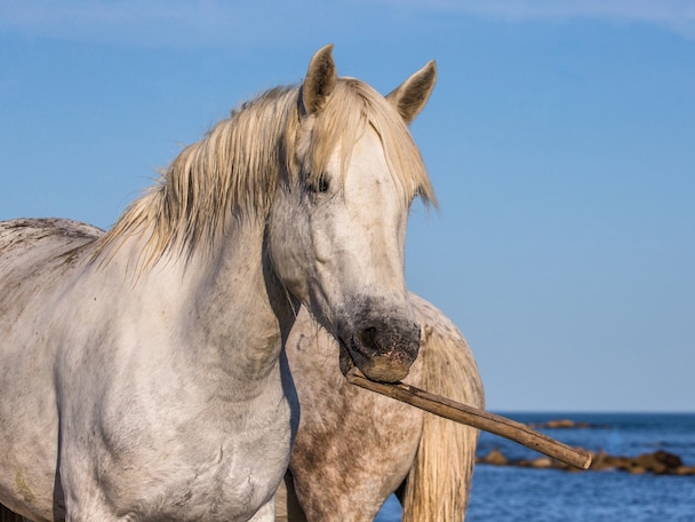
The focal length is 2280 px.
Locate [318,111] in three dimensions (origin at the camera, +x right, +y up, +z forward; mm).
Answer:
(-94, 479, 7316)

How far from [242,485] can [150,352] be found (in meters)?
0.57

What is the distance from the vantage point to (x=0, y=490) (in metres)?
9.08

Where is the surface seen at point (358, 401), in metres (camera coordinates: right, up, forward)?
(0.05, -0.64, 10.36)

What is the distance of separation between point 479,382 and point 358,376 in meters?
3.81

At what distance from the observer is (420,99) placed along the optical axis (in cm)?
808

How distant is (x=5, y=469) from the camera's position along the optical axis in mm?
8835

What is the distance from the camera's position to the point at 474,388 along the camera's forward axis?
10540mm

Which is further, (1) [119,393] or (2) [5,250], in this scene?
(2) [5,250]

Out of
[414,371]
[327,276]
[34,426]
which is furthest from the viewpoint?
[414,371]

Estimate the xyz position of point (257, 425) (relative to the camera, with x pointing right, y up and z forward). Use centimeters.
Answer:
(-32, -58, 802)

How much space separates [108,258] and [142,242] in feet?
0.63

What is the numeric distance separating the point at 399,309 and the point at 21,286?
318cm

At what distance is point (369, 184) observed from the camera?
276 inches

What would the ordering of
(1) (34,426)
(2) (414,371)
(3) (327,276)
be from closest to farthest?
(3) (327,276), (1) (34,426), (2) (414,371)

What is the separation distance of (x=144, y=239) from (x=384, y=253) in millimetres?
1728

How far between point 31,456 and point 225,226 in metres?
1.29

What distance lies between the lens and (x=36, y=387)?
28.0ft

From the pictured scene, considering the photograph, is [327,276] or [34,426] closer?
[327,276]

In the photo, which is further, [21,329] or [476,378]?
[476,378]

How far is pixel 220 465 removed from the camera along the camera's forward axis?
778 cm

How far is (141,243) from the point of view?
8421 millimetres

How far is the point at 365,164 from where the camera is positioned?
706 cm
